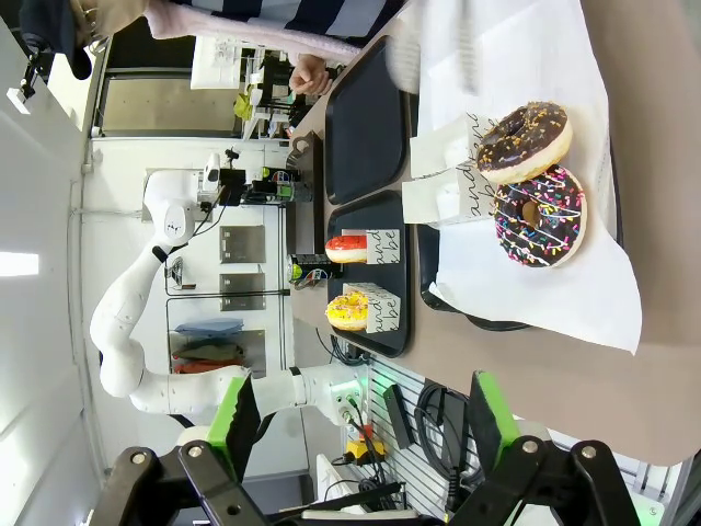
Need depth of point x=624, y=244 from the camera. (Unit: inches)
10.7 in.
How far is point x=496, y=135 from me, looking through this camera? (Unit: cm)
32.4 cm.
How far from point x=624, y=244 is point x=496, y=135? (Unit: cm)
14.7 cm.
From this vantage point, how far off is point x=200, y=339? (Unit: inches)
119.6 in.
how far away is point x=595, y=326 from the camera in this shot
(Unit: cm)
27.7 cm.
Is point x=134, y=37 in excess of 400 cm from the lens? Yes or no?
No.
